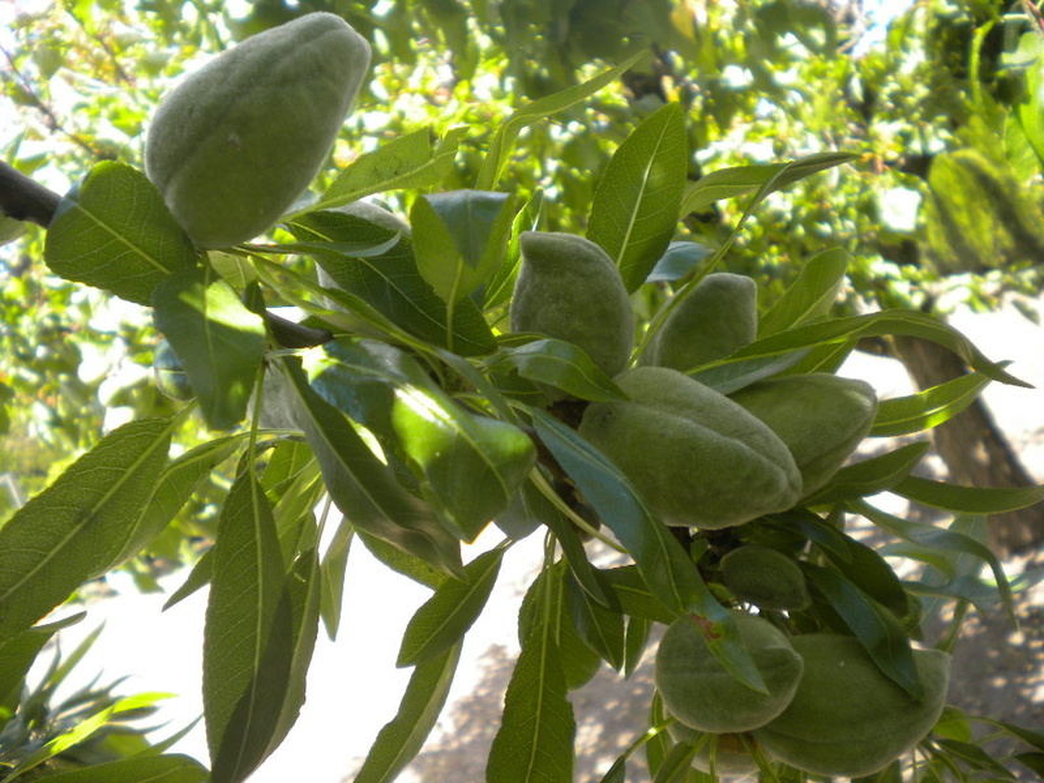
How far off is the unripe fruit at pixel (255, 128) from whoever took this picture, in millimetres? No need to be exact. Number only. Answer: 227
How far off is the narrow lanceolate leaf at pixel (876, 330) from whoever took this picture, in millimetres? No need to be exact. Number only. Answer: 268
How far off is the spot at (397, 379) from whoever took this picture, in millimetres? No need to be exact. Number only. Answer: 215
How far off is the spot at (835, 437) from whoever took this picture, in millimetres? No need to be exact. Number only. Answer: 242
